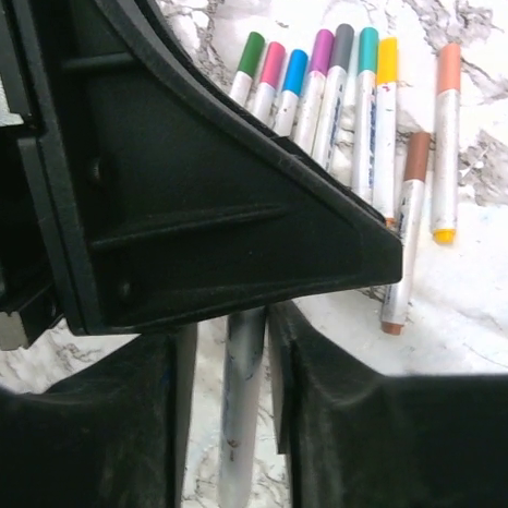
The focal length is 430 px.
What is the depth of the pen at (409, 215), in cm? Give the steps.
Real size ~ 12.2 cm
Edges: (390, 334), (423, 132)
Size in the image = sqrt((423 - 390)**2 + (334 - 132)**2) = 205 px
Depth = focal length * real size / size in the image = 430 * 12.2 / 205 = 25.6 cm
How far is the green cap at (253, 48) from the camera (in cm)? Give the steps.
Real size ~ 2.9 cm
Edges: (245, 72), (258, 34)
Size in the image = sqrt((258 - 245)**2 + (72 - 34)**2) = 40 px
Depth = focal length * real size / size in the image = 430 * 2.9 / 40 = 31.2 cm
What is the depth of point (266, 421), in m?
0.267
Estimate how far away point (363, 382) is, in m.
0.073
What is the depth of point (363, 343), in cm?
26.0
